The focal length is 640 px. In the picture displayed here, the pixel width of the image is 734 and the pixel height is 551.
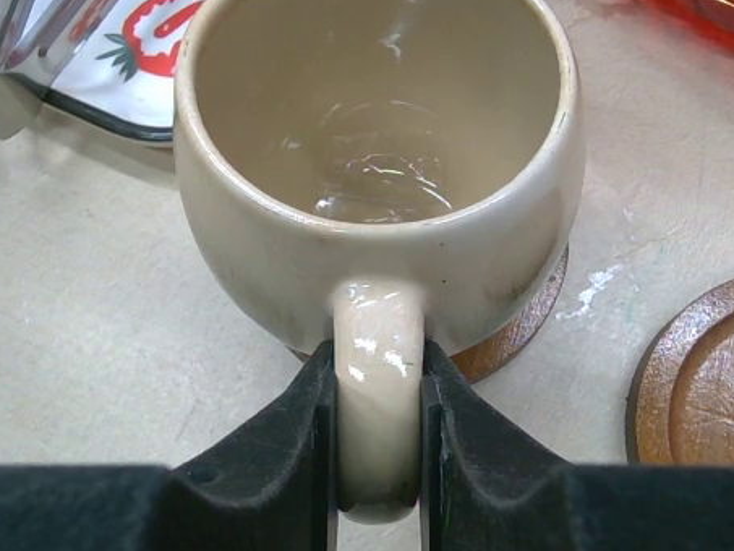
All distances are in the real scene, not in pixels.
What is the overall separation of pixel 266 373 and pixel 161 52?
0.142 metres

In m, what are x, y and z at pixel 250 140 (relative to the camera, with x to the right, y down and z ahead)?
(-0.030, -0.035, 0.164)

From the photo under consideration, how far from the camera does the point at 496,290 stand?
0.137 metres

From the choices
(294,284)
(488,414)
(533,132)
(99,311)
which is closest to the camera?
(488,414)

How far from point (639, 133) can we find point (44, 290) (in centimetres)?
22.6

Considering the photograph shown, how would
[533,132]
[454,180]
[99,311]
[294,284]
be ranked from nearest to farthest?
[294,284]
[533,132]
[454,180]
[99,311]

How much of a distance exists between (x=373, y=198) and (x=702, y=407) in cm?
11.8

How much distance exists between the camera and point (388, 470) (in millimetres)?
113

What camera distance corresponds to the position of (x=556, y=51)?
139 millimetres

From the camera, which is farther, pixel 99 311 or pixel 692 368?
pixel 99 311

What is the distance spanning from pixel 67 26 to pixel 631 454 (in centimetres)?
24.3

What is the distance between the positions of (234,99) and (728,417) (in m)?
0.169

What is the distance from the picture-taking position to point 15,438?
0.697 ft

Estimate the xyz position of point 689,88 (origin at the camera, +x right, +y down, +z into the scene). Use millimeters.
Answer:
(124, -72, 241)

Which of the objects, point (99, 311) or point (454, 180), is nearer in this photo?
point (454, 180)

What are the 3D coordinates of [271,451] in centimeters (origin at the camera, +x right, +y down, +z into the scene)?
(-1.3, 2.3, 8.5)

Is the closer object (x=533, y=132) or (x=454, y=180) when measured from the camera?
(x=533, y=132)

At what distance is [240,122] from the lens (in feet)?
0.523

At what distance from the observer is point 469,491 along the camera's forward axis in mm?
64

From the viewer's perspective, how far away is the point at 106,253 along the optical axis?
23.5cm

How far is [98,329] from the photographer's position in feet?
0.736

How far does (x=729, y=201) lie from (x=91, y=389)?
23.2 cm

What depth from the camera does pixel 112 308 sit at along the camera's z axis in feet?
0.744
